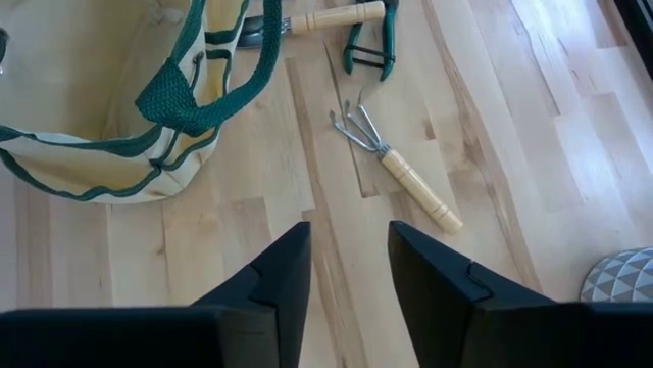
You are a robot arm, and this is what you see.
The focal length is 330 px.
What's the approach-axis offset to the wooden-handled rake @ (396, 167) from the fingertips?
about 19.5cm
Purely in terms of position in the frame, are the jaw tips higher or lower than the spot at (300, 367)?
higher
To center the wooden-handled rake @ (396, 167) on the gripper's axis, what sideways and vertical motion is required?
5.5cm right, 3.9cm down
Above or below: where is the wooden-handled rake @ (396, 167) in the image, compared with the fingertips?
above
